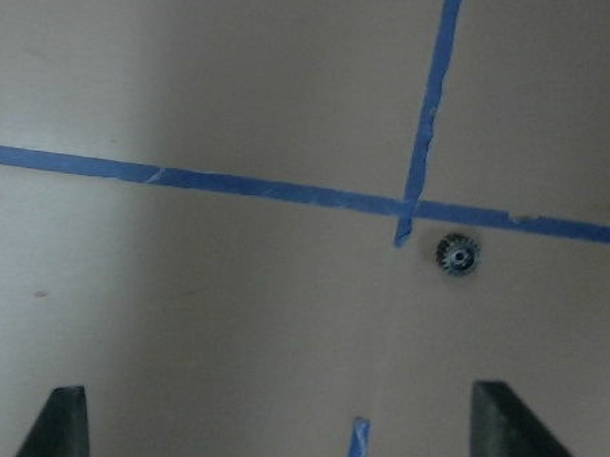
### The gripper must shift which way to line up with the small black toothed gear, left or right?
Right

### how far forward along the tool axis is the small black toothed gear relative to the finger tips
181 millimeters

